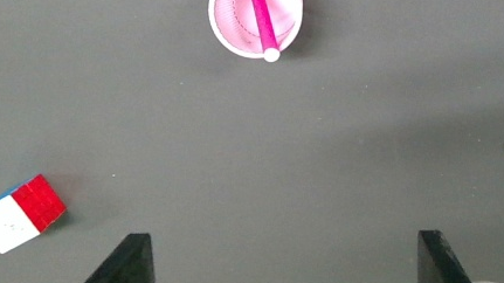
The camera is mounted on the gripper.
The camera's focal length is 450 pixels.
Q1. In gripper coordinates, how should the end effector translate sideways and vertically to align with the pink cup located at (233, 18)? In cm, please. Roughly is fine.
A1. Shift 8 centimeters left and 11 centimeters up.

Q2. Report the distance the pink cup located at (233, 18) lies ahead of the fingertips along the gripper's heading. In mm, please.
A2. Estimated 360 millimeters.

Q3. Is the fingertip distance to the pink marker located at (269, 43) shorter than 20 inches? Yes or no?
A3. Yes.

